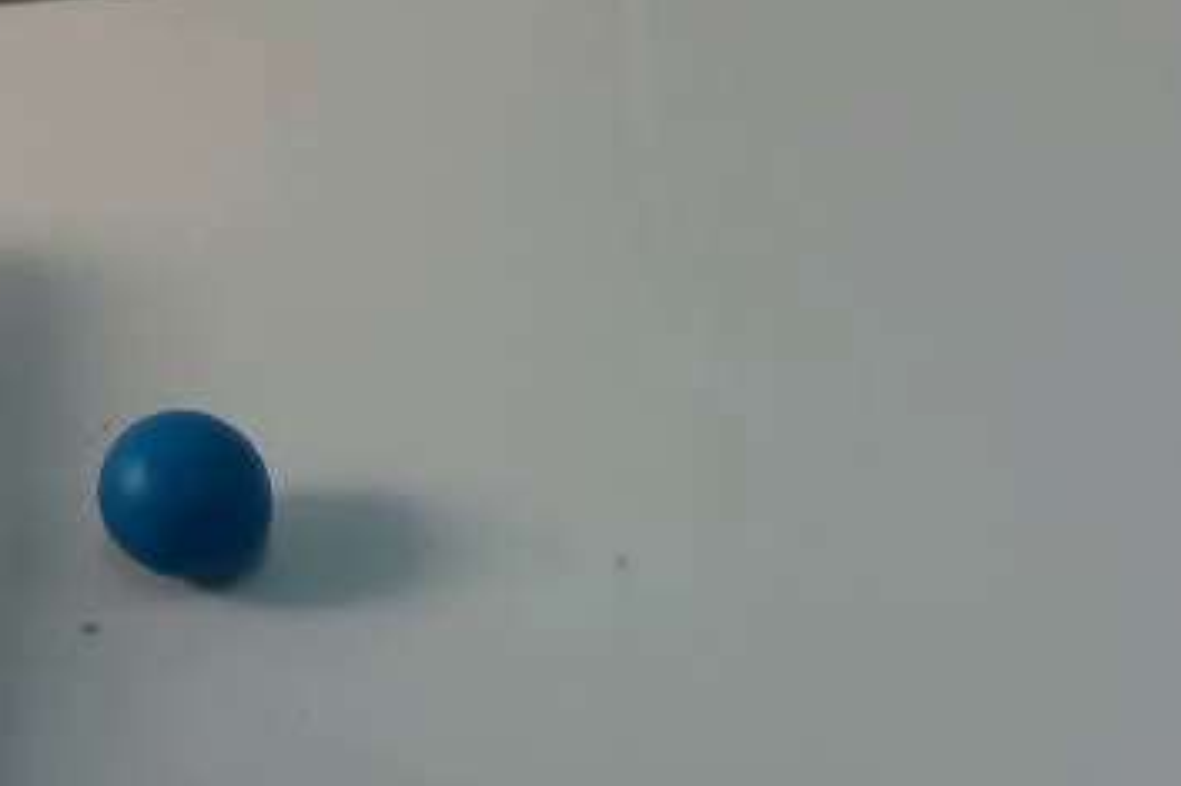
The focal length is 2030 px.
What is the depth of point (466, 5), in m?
0.699
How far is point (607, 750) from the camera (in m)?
0.479
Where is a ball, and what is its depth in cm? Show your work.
Location: (185, 489)
Opposite edges: (98, 500), (272, 500)
Apparent size = 272 - 98 = 174 px
True size: about 4.2 cm
Depth = focal length * true size / apparent size = 2030 * 4.2 / 174 = 49.0 cm
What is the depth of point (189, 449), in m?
0.492
